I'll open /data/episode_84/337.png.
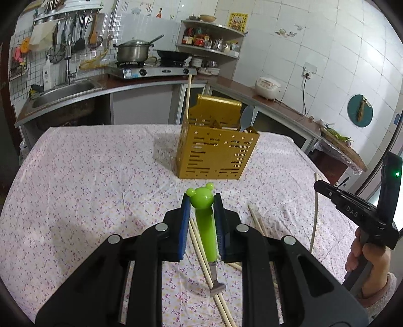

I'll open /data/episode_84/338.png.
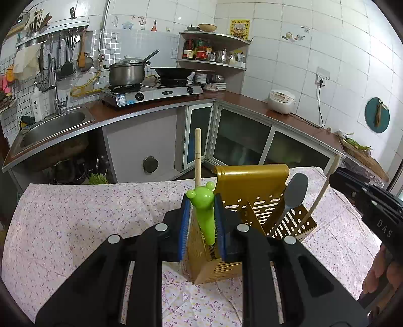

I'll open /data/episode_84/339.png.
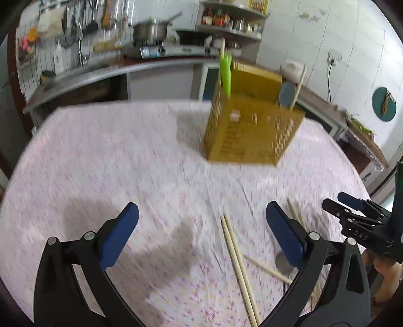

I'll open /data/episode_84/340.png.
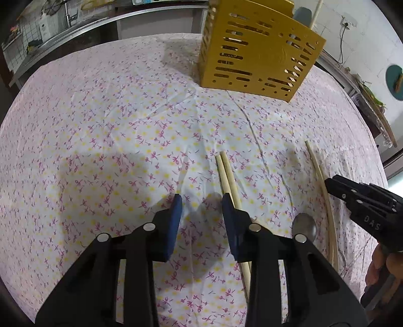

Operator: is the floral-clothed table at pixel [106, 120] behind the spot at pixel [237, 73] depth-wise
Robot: No.
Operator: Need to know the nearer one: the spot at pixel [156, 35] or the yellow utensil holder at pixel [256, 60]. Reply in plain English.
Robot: The yellow utensil holder at pixel [256, 60], it seems.
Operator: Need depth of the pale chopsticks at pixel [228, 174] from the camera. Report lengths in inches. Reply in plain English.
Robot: It's about 5.6 inches away.
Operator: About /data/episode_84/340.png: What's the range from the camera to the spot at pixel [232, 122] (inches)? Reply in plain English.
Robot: 6.7 inches from the camera.
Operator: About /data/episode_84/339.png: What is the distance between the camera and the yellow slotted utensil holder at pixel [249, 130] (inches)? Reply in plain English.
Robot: 9.3 inches or so.
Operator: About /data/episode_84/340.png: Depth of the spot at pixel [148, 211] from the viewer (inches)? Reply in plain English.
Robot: It's roughly 4.6 inches from the lens.
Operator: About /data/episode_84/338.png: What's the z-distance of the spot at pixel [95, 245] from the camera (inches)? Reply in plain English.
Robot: 7.6 inches or so.
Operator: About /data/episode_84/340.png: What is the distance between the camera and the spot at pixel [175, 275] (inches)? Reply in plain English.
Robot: 3.8 inches.
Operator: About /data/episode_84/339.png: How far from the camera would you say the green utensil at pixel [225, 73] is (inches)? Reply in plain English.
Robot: I'd estimate 8.7 inches.
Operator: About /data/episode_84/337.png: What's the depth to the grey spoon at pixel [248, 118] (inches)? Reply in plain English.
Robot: Roughly 13.2 inches from the viewpoint.
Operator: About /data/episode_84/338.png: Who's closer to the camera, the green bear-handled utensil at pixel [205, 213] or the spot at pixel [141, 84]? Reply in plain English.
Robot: Pretty sure it's the green bear-handled utensil at pixel [205, 213].
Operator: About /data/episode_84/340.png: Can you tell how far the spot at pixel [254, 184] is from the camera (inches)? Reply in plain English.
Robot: That's 5.6 inches.
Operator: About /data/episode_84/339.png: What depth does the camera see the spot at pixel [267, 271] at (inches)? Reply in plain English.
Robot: Around 6.3 inches.
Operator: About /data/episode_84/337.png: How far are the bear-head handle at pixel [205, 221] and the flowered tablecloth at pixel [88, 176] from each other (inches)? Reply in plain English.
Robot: Just about 11.2 inches.
